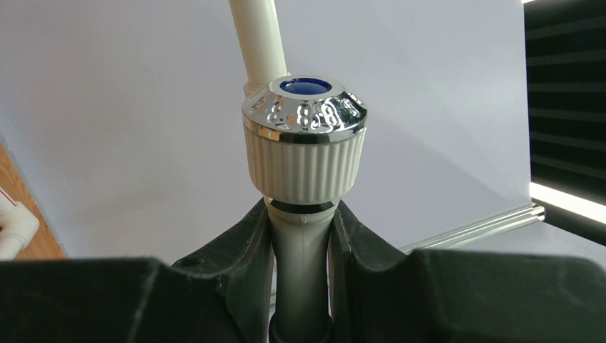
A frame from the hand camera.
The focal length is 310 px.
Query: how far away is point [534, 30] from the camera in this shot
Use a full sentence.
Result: From the viewpoint of this photo, point [534, 30] is 162.6 cm away.
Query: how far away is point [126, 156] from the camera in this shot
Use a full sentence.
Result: From the viewpoint of this photo, point [126, 156] is 52.0 cm away.
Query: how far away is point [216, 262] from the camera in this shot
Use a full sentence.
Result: From the viewpoint of this photo, point [216, 262] is 7.5 cm away.
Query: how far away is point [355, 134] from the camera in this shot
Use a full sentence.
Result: From the viewpoint of this photo, point [355, 134] is 9.0 cm away.
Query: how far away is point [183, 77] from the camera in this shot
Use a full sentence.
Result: From the viewpoint of this photo, point [183, 77] is 50.5 cm away.
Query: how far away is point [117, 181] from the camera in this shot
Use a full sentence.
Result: From the viewpoint of this photo, point [117, 181] is 52.8 cm away.
